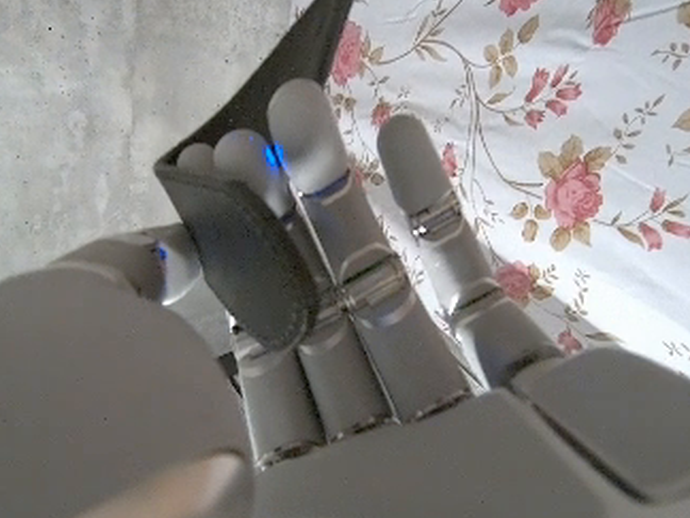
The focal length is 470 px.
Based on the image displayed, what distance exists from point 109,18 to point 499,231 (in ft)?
2.12

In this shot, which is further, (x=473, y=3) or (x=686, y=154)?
(x=473, y=3)

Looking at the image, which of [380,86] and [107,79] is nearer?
[380,86]

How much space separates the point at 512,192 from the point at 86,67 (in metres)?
0.66

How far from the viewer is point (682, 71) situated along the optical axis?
0.44 m

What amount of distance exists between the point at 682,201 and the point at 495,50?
9.40 inches

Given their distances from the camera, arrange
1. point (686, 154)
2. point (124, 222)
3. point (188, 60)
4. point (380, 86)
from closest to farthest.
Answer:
point (686, 154)
point (380, 86)
point (188, 60)
point (124, 222)

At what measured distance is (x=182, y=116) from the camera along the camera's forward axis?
910mm

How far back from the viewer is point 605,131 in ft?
1.59

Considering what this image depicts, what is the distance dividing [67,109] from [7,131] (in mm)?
93

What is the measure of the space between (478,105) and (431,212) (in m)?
0.49

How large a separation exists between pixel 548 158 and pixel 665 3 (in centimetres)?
14.2

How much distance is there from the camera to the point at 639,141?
1.526 ft

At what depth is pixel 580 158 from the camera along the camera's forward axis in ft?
1.65

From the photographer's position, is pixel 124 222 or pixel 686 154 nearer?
pixel 686 154

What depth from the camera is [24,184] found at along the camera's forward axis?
30.35 inches

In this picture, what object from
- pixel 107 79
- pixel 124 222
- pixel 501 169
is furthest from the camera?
pixel 124 222

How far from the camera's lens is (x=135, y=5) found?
75.8 centimetres

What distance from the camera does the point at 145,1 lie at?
0.77 m

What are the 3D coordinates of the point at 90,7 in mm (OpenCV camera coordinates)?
(-380, -339, 715)

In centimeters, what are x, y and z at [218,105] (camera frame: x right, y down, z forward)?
(-25.4, -27.3, 95.2)

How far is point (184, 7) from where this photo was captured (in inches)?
31.99

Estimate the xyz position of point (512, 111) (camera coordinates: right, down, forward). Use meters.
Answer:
(0.179, -0.144, 0.551)
